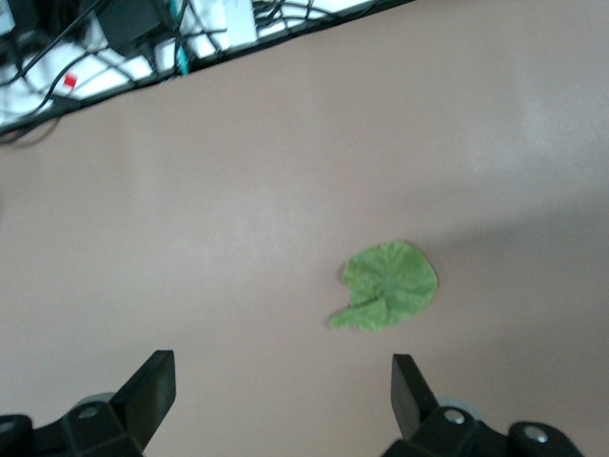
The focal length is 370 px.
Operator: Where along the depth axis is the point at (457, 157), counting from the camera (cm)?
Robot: ~46.6 centimeters
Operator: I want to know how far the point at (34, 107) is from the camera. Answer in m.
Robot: ~0.527 meters
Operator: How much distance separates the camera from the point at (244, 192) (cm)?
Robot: ~49.7 centimeters
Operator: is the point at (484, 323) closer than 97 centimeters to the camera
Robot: yes
